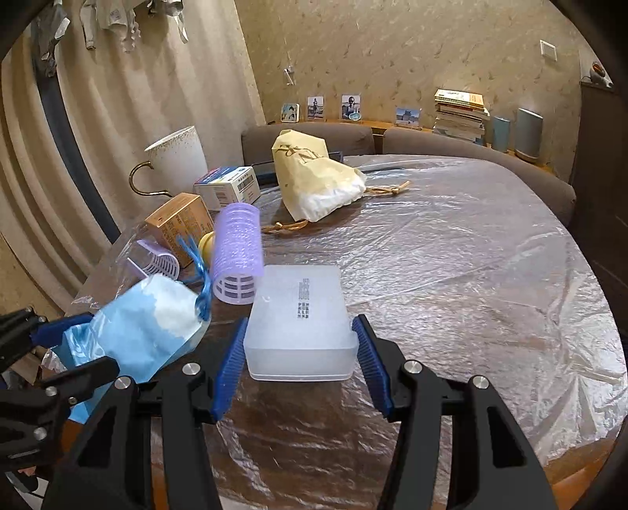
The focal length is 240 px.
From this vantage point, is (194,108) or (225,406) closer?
(225,406)

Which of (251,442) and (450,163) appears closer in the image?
(251,442)

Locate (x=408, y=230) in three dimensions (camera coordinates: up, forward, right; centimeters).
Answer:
(3.4, 22.7, 10.7)

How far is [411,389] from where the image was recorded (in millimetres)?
65

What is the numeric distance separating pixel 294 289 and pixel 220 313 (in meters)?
0.09

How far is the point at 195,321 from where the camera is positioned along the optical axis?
0.446 ft

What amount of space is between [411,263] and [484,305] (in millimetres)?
76

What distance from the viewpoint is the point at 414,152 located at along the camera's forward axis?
0.91 meters

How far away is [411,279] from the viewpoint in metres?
0.19

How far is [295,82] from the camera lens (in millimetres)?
1299

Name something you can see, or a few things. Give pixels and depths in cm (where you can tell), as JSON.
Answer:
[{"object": "yellow drawstring pouch", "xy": [314, 176], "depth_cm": 24.3}, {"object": "plastic-covered round desk", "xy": [471, 275], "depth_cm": 17.5}, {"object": "gold handle", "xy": [131, 176]}, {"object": "lilac plastic hair roller", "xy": [238, 251], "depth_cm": 15.1}, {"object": "translucent white plastic box", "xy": [300, 314], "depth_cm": 11.9}]

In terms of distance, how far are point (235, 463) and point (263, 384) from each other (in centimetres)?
6.0

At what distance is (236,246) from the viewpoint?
0.505ft

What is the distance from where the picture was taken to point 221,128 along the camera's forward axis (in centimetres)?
136.7

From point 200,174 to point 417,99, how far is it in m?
1.23

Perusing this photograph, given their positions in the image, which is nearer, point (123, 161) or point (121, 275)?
point (121, 275)

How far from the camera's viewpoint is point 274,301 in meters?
0.13

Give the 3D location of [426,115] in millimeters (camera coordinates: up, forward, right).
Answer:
(800, 993, 664)
